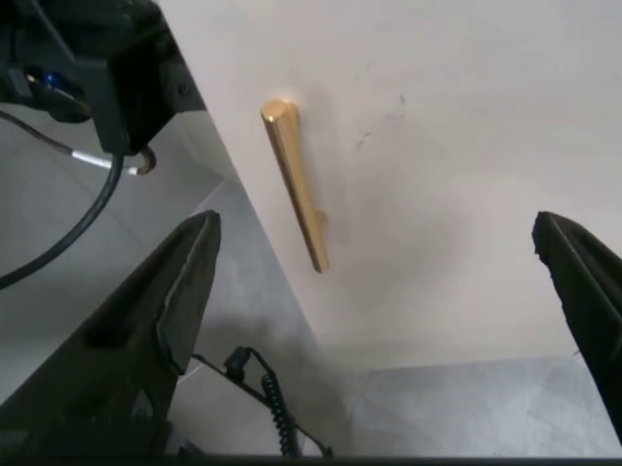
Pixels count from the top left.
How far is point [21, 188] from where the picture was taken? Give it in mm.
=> 699mm or so.
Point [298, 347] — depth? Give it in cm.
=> 83.1cm from the camera.
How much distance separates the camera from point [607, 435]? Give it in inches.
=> That's 26.2in.
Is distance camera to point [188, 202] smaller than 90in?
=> yes
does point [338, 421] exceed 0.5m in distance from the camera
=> yes
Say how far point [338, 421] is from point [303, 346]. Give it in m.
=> It comes to 0.152m.
